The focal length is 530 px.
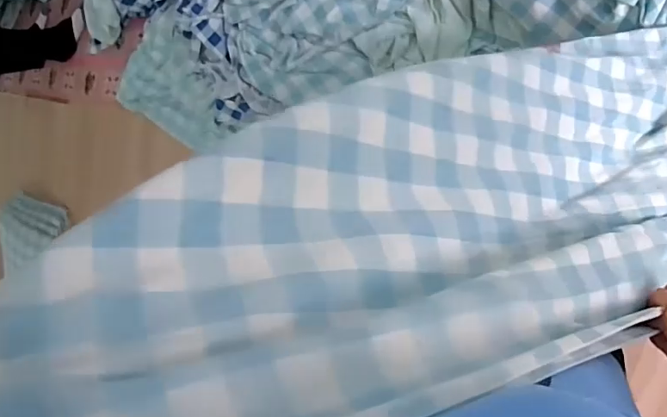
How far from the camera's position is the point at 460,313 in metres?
0.369

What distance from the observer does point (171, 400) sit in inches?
10.10

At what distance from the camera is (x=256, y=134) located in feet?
1.388

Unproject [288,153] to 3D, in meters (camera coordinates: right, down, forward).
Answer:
(-0.038, -0.045, 0.433)

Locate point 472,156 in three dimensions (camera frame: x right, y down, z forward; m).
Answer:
(0.154, -0.060, 0.581)

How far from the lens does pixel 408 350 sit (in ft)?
1.101

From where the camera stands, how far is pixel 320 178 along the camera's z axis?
1.481 ft

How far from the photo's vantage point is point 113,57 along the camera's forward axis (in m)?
1.743

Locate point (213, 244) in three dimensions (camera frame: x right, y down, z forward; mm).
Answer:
(-88, 23, 375)

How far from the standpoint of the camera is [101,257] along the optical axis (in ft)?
1.027

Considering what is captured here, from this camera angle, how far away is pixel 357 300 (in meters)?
0.390

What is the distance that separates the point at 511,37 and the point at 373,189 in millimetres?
788

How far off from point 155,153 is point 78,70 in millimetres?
491

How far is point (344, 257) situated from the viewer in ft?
1.339
